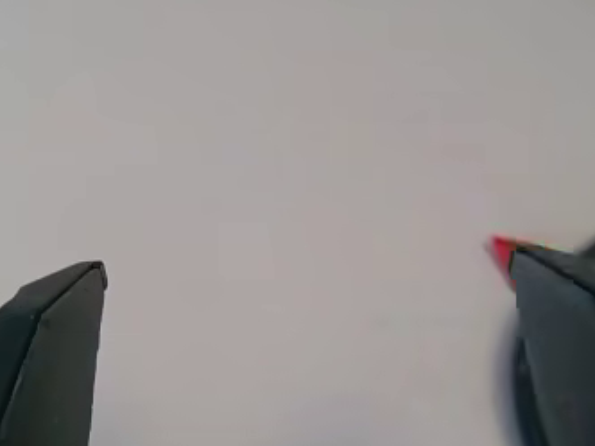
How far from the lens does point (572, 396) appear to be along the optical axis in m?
0.102

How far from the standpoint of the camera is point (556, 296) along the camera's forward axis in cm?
10.9

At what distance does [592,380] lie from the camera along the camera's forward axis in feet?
0.318

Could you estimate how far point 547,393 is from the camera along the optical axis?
4.33 inches

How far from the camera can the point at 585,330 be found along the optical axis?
10.0 cm

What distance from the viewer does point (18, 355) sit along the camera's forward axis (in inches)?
3.39
